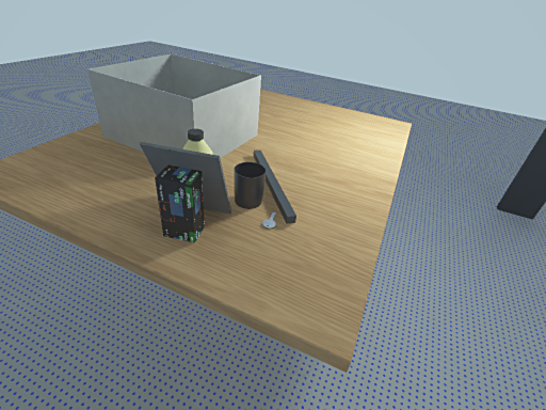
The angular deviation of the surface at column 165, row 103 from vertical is 0°.
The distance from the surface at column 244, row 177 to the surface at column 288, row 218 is 0.120m.
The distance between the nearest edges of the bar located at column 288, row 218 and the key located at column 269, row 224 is 0.012m.
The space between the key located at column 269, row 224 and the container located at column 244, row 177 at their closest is 0.037m.
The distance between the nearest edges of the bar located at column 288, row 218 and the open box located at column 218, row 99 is 0.064m.
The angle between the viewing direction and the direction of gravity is 54°.
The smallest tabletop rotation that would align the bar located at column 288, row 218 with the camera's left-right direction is 74°.
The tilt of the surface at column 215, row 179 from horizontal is 66°.
